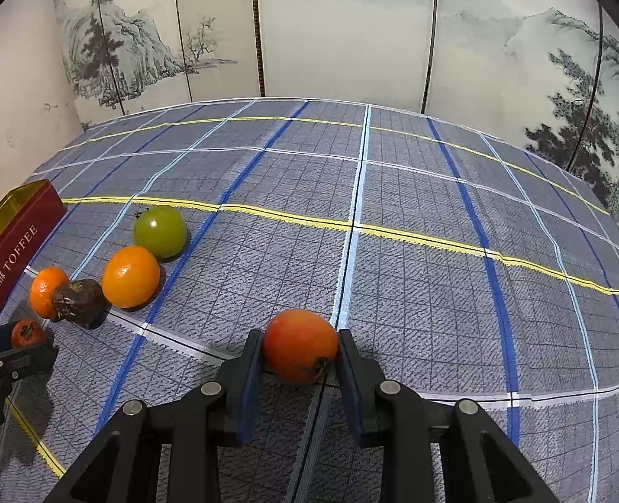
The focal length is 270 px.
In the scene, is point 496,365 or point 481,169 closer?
point 496,365

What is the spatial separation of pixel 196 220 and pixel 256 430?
0.502 ft

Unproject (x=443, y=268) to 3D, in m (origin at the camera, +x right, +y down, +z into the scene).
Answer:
(0.088, 0.010, 0.159)

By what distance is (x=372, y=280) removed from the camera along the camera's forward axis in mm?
153

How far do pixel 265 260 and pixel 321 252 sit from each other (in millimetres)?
36

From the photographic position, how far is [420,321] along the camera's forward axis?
133 millimetres

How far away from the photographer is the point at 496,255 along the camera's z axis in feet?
0.550

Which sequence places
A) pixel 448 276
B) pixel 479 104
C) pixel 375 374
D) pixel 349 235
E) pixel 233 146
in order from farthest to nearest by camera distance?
pixel 479 104, pixel 233 146, pixel 349 235, pixel 448 276, pixel 375 374

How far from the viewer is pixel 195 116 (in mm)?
396

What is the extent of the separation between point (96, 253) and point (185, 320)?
121 mm

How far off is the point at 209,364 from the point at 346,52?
0.799 meters

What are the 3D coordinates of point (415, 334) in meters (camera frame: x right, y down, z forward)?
(0.057, 0.043, 0.128)

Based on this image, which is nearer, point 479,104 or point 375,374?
point 375,374

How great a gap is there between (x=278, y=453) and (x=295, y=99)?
0.495 meters

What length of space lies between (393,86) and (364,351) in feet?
2.514

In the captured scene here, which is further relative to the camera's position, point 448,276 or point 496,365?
point 448,276

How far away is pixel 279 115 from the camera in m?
0.361

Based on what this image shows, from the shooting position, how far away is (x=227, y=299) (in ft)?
0.466

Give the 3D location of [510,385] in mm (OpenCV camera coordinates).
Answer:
(112, 71, 101)

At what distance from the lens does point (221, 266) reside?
0.520 feet

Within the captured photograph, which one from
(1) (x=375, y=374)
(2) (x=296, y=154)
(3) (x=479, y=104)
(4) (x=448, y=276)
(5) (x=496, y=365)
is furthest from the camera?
(3) (x=479, y=104)

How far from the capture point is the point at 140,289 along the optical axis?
126mm

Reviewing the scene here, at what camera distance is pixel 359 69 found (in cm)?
62.5
